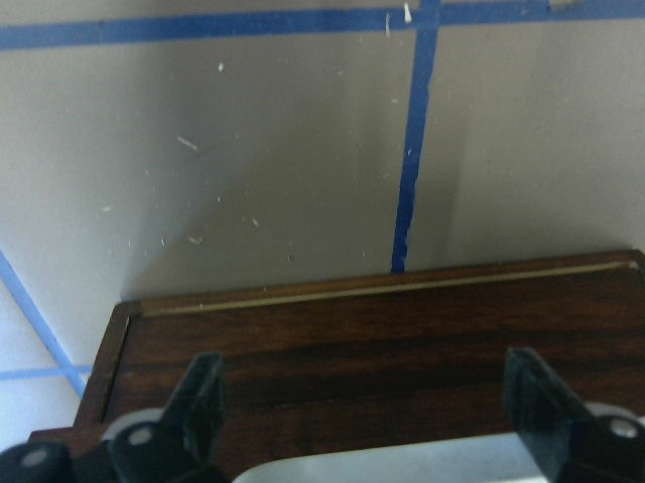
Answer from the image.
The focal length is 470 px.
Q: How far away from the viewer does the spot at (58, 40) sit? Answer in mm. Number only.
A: 201
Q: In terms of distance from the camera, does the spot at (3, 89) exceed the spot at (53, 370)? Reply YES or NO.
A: NO
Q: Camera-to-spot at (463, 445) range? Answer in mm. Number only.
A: 210
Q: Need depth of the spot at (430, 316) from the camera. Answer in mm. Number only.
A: 283
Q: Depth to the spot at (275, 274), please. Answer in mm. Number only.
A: 303
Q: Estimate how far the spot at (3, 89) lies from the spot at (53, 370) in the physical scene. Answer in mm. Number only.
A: 221
